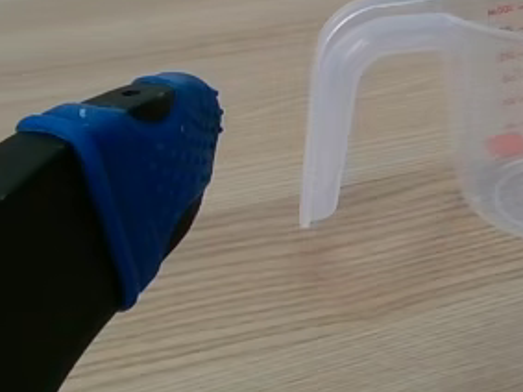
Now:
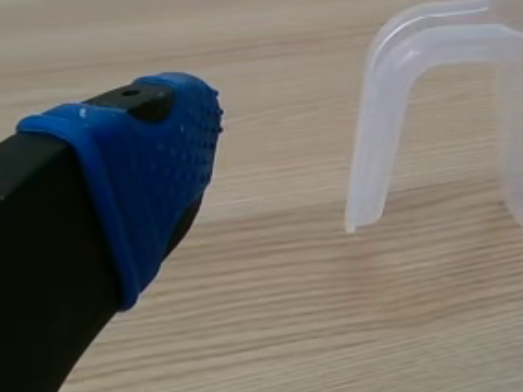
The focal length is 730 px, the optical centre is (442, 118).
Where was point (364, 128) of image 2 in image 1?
[313, 121]
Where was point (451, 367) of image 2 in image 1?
[406, 358]
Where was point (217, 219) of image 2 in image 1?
hidden
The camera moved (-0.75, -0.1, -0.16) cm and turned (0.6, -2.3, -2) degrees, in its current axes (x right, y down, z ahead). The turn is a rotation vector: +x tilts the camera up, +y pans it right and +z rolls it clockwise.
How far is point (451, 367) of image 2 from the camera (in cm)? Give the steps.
Same point in image 1: (406, 358)
Lens distortion: small
Without the rotation = (406, 358) rotated by (-0.6, 2.3, 2) degrees = (427, 365)
Shift in x = 427 - 451 = -24 px
Pixels from centre = 427 - 442 = -15 px
Depth = (focal length · move right - pixels from centre · move ahead) / shift = (730 · (-0.75) - (-15) · (-0.16)) / (-24) = (-547.5 - 2.4) / (-24) = -549.9 / (-24) = 22.9 cm
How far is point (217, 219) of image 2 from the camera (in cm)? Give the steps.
Same point in image 1: hidden, so can't triangulate
Depth ≈ 29.4 cm
